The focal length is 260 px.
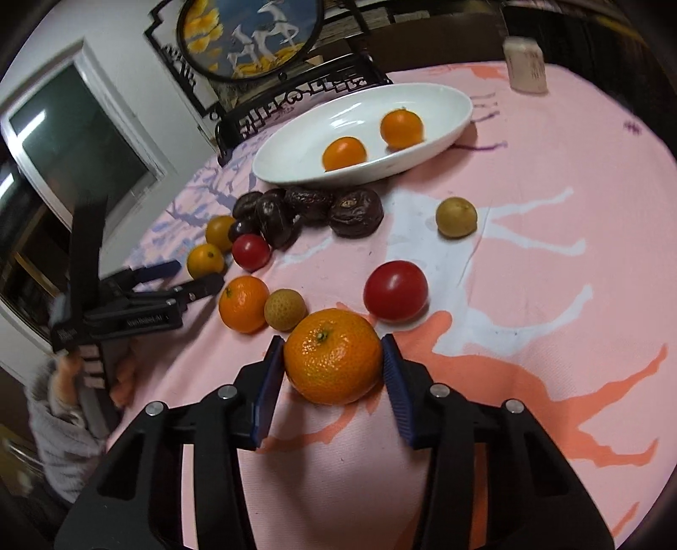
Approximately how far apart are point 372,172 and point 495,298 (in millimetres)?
123

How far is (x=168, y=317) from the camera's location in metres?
0.152

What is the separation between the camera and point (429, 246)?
154mm

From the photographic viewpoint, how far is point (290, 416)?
12.1 centimetres

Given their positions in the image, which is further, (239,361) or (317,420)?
(239,361)

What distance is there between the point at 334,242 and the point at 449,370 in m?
0.122

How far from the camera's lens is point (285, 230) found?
196 millimetres

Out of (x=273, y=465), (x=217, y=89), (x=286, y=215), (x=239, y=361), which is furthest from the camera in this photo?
(x=217, y=89)

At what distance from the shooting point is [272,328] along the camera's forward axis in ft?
0.542

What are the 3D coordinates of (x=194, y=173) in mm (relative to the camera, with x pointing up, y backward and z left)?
(579, -1225, 789)

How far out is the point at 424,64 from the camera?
2.551 feet

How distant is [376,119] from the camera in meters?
0.298

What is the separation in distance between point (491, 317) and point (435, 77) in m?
0.499

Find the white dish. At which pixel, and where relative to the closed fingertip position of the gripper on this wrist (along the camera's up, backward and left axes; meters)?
(449, 106), offset (0.231, -0.101, -0.129)

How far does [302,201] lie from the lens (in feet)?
0.624

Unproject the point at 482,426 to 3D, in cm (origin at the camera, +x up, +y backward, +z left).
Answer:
(-4.5, -6.0, -4.5)

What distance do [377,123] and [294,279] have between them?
23.9cm

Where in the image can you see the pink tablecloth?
(571, 178)

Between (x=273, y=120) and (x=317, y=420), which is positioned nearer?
(x=317, y=420)
